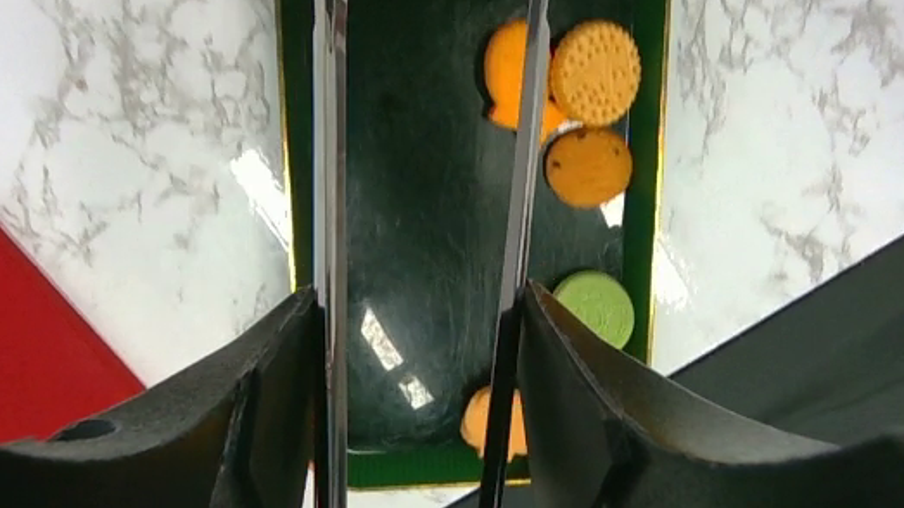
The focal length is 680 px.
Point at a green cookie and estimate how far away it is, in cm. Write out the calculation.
Location: (593, 296)
Opposite edges: (571, 277), (631, 329)
Span in pixels = √((631 − 571)² + (329 − 277)²) = 79 px
Actual span ≈ 4.1 cm
Depth = focal length × actual span ÷ span in pixels = 680 × 4.1 ÷ 79 = 35.3 cm
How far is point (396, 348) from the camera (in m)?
0.362
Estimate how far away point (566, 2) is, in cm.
33.0
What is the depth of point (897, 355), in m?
0.382
